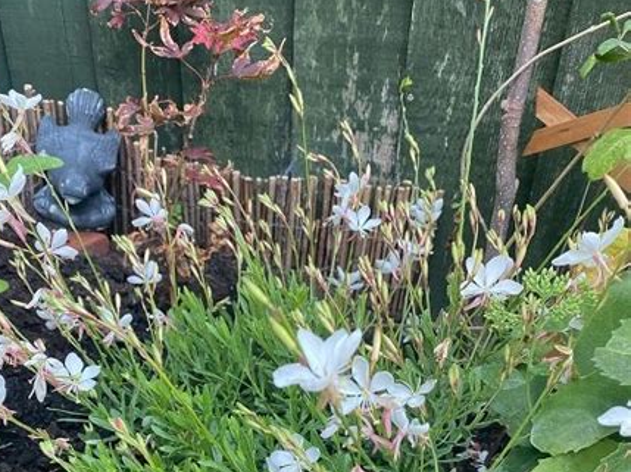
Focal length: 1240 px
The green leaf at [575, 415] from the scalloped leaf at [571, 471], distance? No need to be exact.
4 cm
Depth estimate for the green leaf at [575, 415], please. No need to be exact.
79 cm
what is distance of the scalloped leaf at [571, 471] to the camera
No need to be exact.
79 cm
